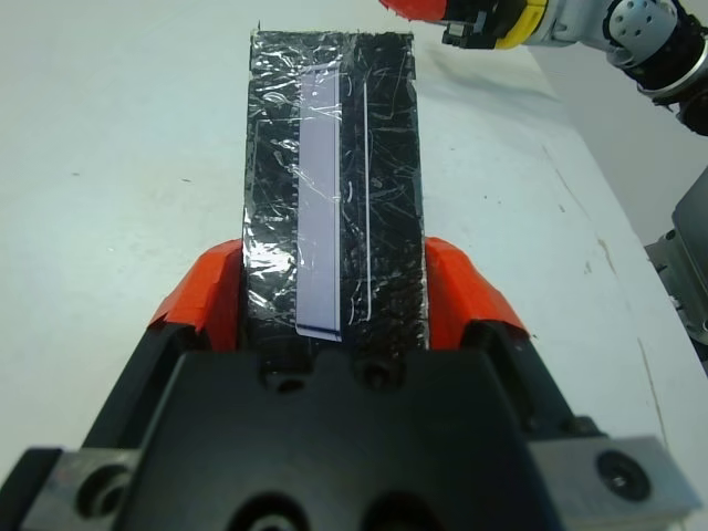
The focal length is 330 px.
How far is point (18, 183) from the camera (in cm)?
15.0
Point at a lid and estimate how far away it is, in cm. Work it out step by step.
Position in the image: (331, 165)
Endpoints: (243, 197), (422, 197)
Apparent size = 422 − 243 = 179 px
True size ≈ 6.0 cm
Depth = focal length × true size / apparent size = 330 × 6.0 / 179 = 11.1 cm
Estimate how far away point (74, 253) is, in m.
0.136
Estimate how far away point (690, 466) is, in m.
0.148
